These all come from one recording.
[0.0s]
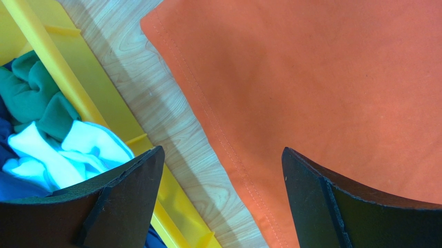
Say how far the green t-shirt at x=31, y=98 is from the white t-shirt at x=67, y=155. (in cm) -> 5
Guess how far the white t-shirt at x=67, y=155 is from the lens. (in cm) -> 18
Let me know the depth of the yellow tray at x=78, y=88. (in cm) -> 18
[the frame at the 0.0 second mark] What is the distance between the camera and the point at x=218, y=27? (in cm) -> 19
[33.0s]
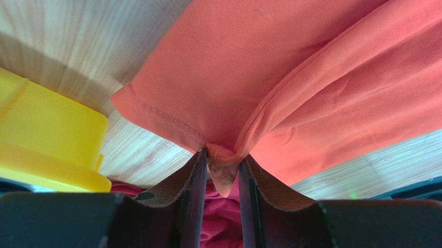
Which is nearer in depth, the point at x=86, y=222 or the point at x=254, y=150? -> point at x=86, y=222
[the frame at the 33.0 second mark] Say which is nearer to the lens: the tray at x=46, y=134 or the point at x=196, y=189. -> point at x=196, y=189
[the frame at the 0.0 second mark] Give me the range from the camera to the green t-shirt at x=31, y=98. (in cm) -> 17
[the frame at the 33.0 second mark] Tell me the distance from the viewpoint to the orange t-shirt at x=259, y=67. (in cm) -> 13
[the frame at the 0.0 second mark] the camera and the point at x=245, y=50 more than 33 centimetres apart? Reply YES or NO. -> NO
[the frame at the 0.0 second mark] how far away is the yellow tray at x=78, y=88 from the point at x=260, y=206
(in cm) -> 20
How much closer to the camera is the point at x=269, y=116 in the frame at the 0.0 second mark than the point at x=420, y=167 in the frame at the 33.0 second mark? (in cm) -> 3
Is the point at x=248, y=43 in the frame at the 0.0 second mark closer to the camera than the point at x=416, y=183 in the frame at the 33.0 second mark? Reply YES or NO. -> YES
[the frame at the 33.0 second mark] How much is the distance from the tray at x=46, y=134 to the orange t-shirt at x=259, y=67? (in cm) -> 12
